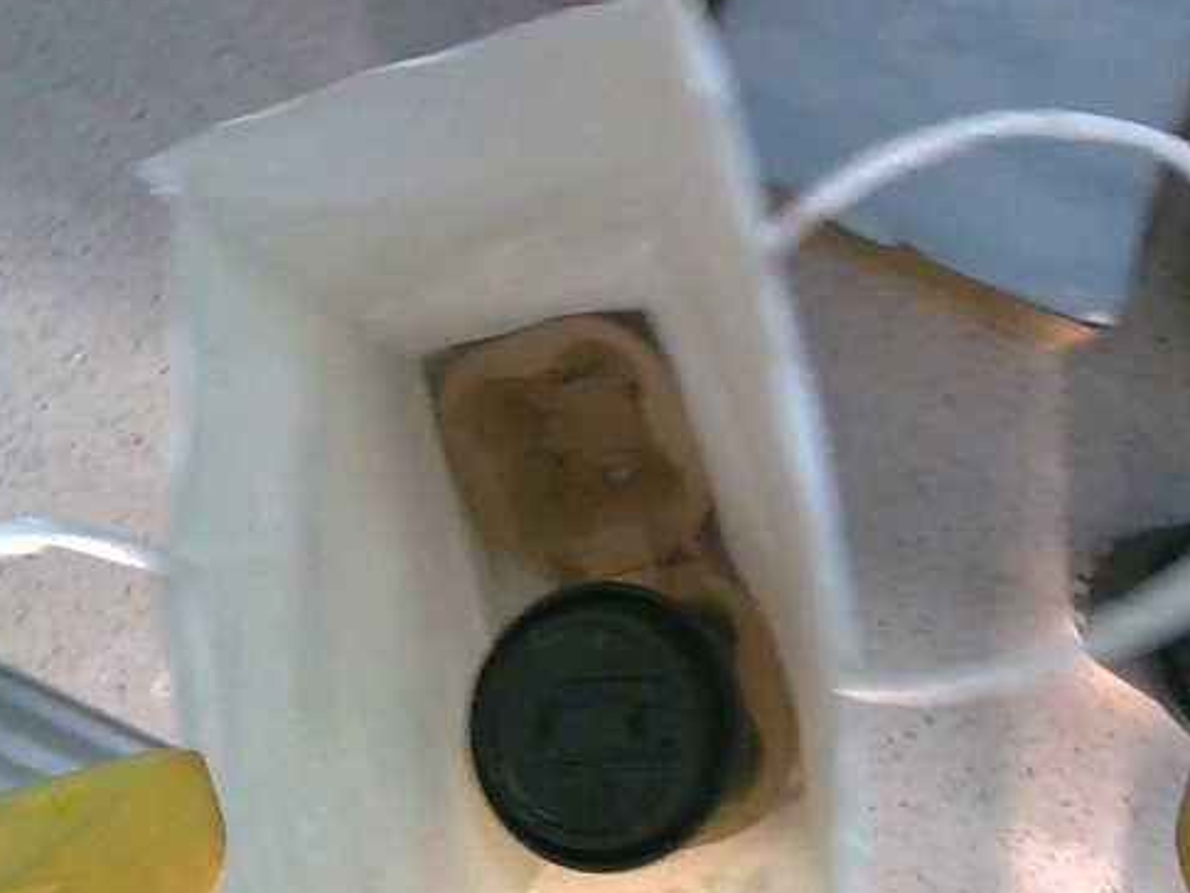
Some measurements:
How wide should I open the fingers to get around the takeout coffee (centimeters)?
8.4 centimeters
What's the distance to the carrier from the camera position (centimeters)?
41.4 centimeters
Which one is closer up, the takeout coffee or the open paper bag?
The open paper bag
